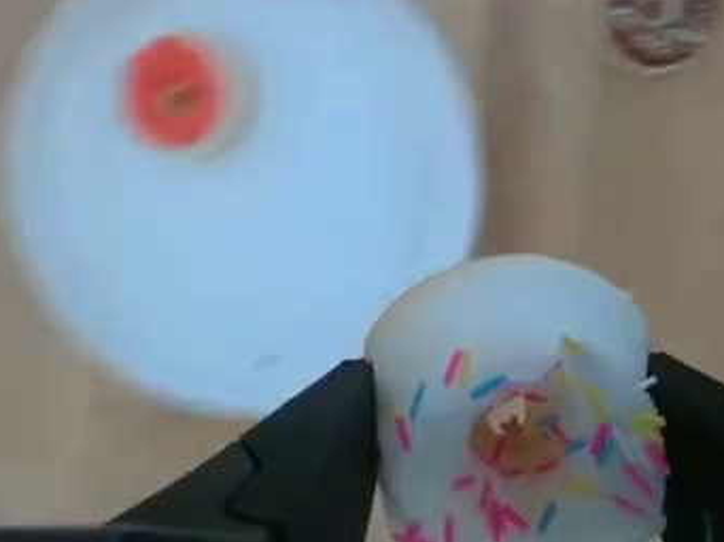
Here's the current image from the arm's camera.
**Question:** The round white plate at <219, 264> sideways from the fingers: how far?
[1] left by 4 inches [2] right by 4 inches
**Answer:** 1

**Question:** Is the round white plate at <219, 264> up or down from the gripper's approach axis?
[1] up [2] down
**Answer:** 2

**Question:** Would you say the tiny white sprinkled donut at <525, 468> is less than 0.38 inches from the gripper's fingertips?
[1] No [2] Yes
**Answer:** 1

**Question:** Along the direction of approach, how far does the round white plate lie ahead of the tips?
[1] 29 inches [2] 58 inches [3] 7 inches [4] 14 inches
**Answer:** 3

